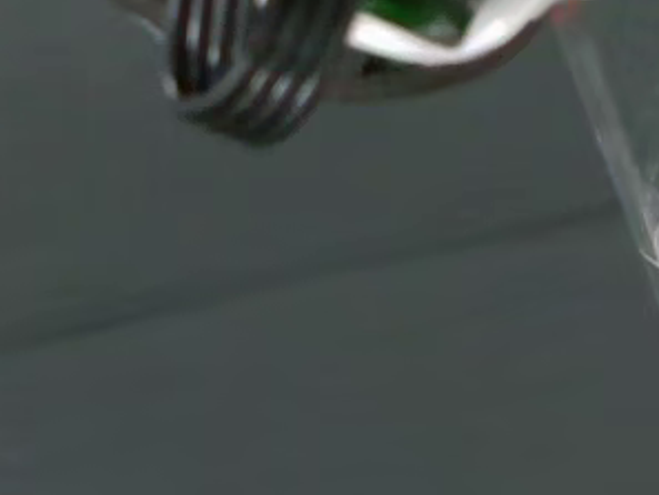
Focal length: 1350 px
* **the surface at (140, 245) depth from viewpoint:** 571mm
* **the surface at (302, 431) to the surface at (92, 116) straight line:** 225mm
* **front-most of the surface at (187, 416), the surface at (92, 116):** the surface at (187, 416)
